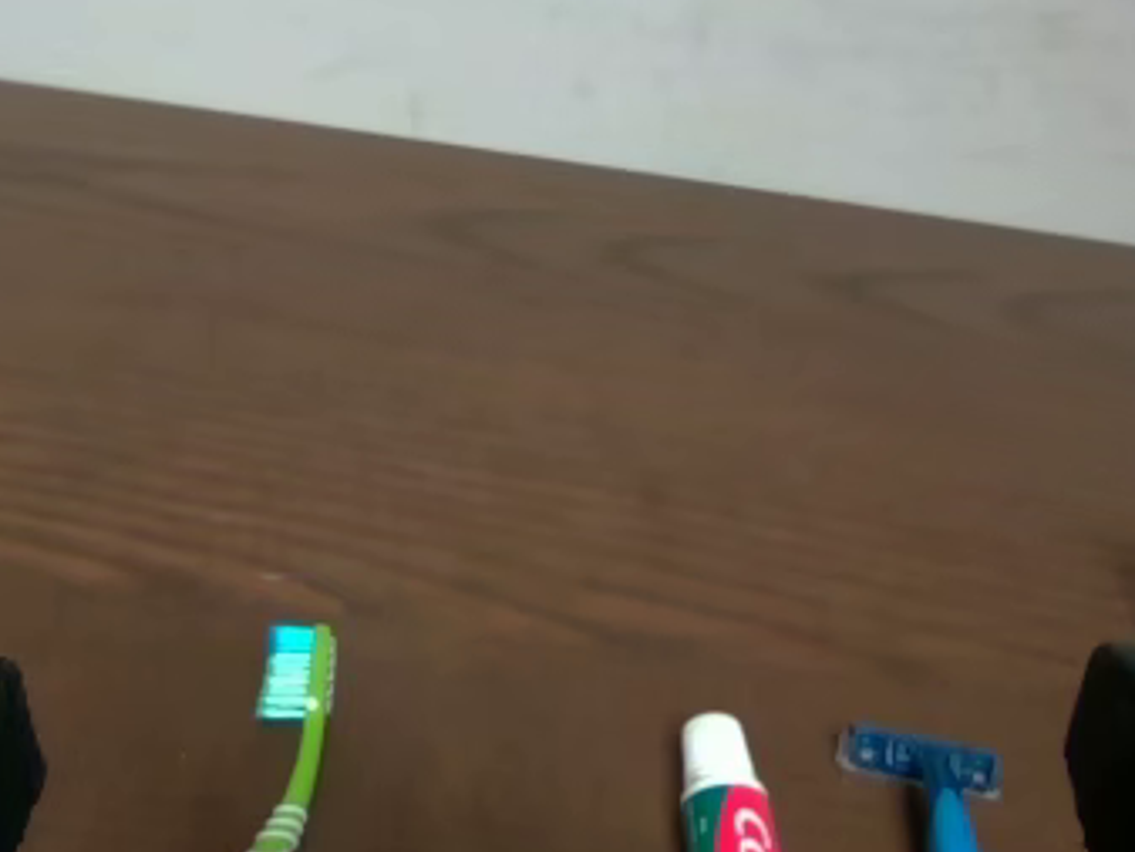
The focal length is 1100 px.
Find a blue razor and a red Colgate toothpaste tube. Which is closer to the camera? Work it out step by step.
Blue razor: pixel (958, 769), depth ≈ 29.3 cm
Red Colgate toothpaste tube: pixel (732, 836), depth ≈ 25.3 cm
Compare the depths: 25.3 < 29.3
Closer to the camera: red Colgate toothpaste tube
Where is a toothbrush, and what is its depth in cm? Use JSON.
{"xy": [304, 648], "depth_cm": 29.6}
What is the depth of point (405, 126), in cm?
59.3
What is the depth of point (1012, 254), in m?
0.59
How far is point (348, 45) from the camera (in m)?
0.57
